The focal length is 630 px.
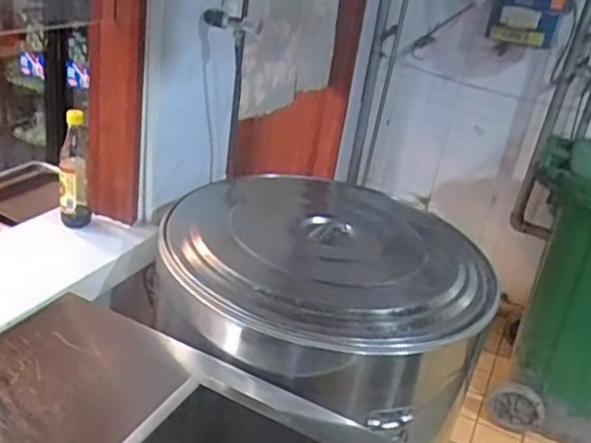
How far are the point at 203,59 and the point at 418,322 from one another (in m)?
0.74

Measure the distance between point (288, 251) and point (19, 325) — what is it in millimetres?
482

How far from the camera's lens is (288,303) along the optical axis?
3.367 ft

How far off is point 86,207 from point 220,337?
1.616 ft

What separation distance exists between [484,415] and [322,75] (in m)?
1.33

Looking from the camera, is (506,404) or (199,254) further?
(506,404)

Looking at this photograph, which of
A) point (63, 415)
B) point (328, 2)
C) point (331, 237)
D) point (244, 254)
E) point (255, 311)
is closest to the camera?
point (63, 415)

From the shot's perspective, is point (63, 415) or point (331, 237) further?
point (331, 237)

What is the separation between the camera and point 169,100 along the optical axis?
138.5cm

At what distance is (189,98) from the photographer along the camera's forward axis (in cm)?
140.4

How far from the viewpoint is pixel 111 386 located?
981 millimetres

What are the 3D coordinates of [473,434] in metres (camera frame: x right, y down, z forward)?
(0.610, 0.732, 2.204)

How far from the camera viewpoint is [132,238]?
1.34 m

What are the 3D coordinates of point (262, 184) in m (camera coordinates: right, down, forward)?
(-0.082, -0.093, 1.573)

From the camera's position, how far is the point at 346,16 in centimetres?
185.5

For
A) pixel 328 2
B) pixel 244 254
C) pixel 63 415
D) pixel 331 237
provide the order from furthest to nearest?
pixel 328 2
pixel 331 237
pixel 244 254
pixel 63 415

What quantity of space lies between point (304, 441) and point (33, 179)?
1.34m

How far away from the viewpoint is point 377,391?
1.04m

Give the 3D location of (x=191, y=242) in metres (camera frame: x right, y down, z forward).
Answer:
(-0.192, 0.038, 1.150)

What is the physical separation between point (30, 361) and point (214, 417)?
29.5cm

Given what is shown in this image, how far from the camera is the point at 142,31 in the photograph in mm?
1193

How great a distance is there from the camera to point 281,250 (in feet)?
3.78

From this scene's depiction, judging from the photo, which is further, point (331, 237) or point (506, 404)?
point (506, 404)
